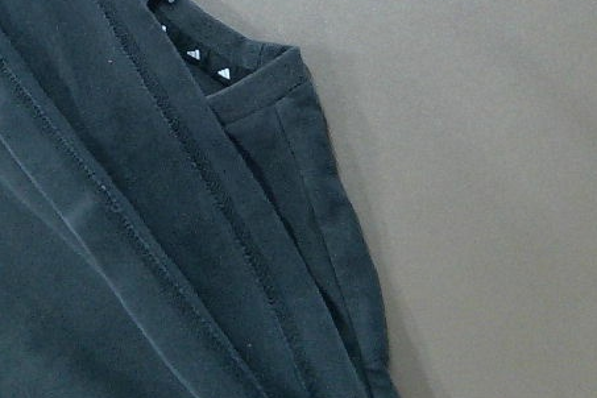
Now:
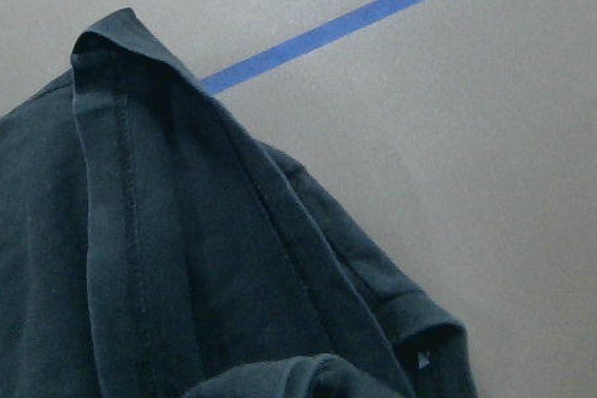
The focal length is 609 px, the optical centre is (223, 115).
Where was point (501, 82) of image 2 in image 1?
out of view
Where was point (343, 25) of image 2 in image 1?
out of view
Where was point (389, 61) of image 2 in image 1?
out of view
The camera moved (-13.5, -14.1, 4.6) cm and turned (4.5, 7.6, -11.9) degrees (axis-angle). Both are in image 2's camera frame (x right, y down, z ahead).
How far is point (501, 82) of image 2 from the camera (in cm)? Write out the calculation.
Match in image 1: out of view, so can't triangulate
Estimated depth ≈ 27.1 cm
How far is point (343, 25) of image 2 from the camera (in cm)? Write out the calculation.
Match in image 1: out of view, so can't triangulate
Estimated depth ≈ 29.1 cm
